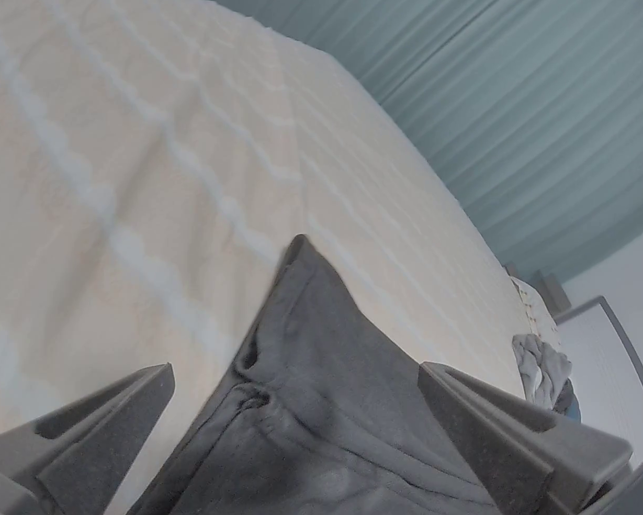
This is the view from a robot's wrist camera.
Quick sanity check: the spot at pixel <420, 329> more than 13 centimetres out from the camera? (Y/N) Y
Figure out the depth difference between the spot at pixel <415, 99> and the closer spot at pixel <143, 46>
Tell me briefly. Approximately 110.8 centimetres.
So how far away from us is the spot at pixel <415, 353> in this picture? Tell me briefly. I'd say 26.3 centimetres.
Okay, the spot at pixel <247, 378> versus the spot at pixel <442, 386>: which one's closer to the camera? Tell me briefly. The spot at pixel <442, 386> is in front.
Let me know the depth of the spot at pixel <59, 185>. Tell me briefly. I'd estimate 9.6 centimetres.
